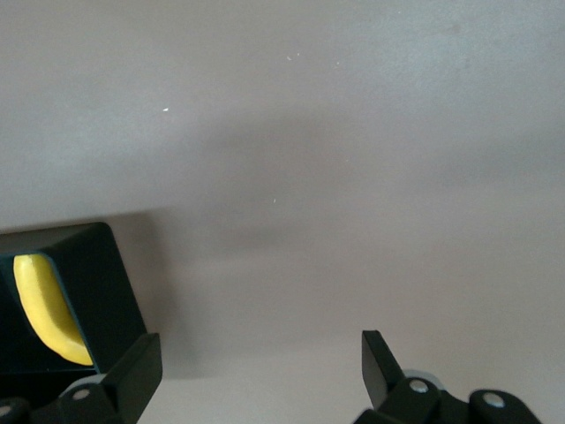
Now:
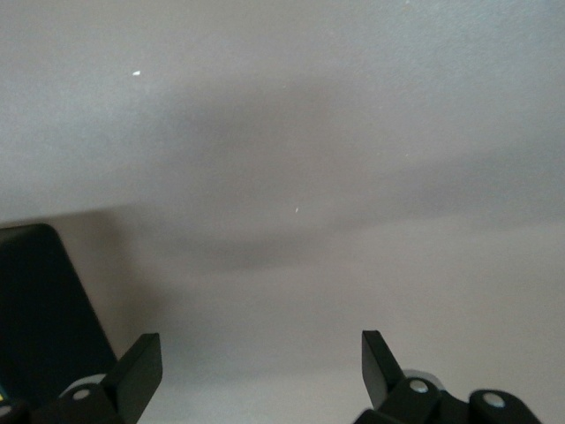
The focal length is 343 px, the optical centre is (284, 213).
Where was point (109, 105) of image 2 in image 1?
[149, 127]
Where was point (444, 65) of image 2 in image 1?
[366, 98]
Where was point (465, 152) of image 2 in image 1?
[387, 155]
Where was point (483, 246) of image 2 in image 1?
[407, 222]
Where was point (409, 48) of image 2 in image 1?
[343, 88]
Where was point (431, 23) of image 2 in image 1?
[355, 72]
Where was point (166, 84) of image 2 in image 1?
[187, 113]
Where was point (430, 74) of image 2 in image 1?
[358, 104]
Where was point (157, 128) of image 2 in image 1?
[180, 142]
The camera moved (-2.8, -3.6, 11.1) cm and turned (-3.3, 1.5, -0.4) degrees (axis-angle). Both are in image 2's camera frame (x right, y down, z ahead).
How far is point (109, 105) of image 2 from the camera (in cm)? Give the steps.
In image 1: (149, 127)
Lens distortion: small
Corrected for the turn = (149, 127) rotated by (3.3, -1.5, 0.4) degrees = (137, 104)
Parallax in x = 137 − 109 = 28 px
Pixels from centre = 137 − 284 = -147 px
Depth = (focal length × move right − pixels from centre × move ahead) ÷ parallax = (343 × (-2.8) − (-147) × 11.1) ÷ 28 = (-960.4 − (-1631.7)) ÷ 28 = 671.3 ÷ 28 = 24.0 cm
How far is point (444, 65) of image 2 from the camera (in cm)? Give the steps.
In image 1: (366, 98)
Lens distortion: small
Corrected for the turn = (366, 98) rotated by (3.3, -1.5, 0.4) degrees = (359, 77)
Parallax in x = 359 − 444 = -85 px
Pixels from centre = 359 − 284 = 75 px
Depth = (focal length × move right − pixels from centre × move ahead) ÷ parallax = (343 × (-2.8) − 75 × 11.1) ÷ (-85) = (-960.4 − 832.5) ÷ (-85) = -1792.9 ÷ (-85) = 21.1 cm
